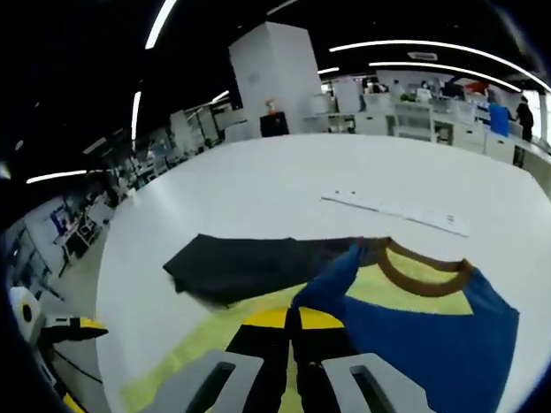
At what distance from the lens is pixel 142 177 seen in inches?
148.67

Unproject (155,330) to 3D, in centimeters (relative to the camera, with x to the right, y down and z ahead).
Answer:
(-17.6, 17.0, 18.3)

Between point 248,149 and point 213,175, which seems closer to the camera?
point 213,175

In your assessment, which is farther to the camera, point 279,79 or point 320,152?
point 279,79

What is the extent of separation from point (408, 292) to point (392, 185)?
26.4 centimetres

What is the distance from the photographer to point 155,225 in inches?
19.13

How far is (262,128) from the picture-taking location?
2.623 metres

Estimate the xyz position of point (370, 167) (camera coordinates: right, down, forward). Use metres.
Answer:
(0.242, -0.104, 0.437)

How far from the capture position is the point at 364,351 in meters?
0.116

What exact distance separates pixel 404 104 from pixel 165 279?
7.431ft

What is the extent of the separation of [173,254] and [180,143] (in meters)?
5.511

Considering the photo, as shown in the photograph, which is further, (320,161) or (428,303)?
(320,161)

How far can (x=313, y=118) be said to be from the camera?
2.584m

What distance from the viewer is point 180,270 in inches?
10.16

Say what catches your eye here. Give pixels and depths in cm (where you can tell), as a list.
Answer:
- garment (438, 332)
- table (261, 184): 51.0 cm

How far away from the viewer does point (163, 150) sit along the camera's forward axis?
4.465 m

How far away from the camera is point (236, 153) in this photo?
1032 millimetres

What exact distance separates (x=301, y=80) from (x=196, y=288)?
3.360 metres
